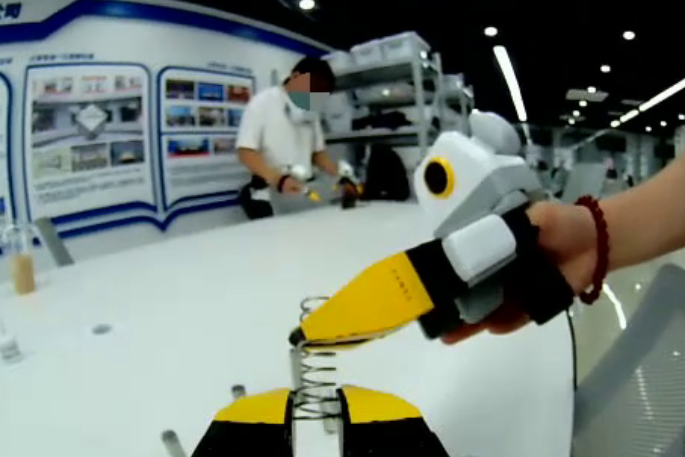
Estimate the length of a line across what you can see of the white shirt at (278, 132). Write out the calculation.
Actual size ≈ 42.4 cm
Opposite edges: (246, 108), (311, 156)
Size in pixels = √((311 − 246)² + (156 − 108)²) = 81 px
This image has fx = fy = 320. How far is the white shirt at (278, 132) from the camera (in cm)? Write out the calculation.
Distance = focal length × actual size ÷ size in pixels = 320 × 42.4 ÷ 81 = 167.5 cm
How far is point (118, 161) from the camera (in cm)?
188.3
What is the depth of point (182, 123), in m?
2.22
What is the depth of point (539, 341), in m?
0.32
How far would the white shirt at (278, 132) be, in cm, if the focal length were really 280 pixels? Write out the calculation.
Distance = focal length × actual size ÷ size in pixels = 280 × 42.4 ÷ 81 = 146.6 cm
